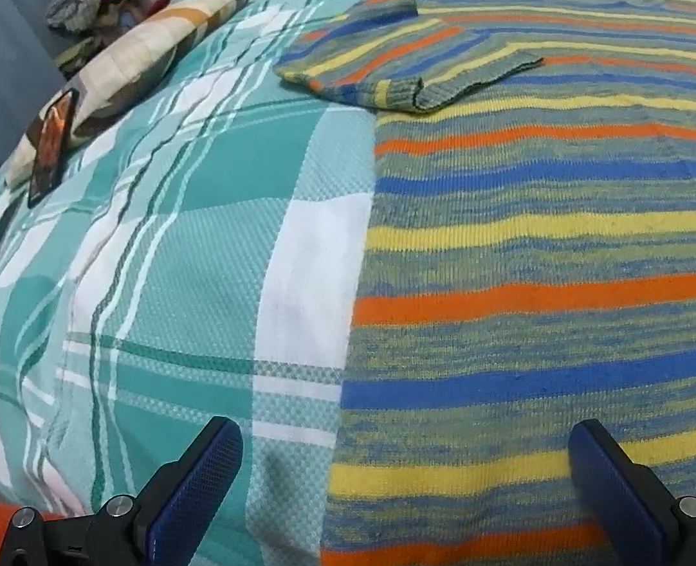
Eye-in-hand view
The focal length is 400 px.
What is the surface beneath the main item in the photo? Green and white checked fabric
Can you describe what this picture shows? A striped knitted garment lies spread out on green and white checked fabric, with a phone-like object at the upper left and two gripper fingers at the bottom.
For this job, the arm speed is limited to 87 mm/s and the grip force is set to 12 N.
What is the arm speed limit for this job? The arm speed limit is 87 mm/s.
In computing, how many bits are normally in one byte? Eight bits
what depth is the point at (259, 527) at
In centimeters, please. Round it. 12 centimeters
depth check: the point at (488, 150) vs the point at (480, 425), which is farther The point at (488, 150)
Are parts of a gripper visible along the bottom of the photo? Yes, two gripper fingers are visible along the bottom.
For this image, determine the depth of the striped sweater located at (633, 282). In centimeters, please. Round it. 10 centimeters
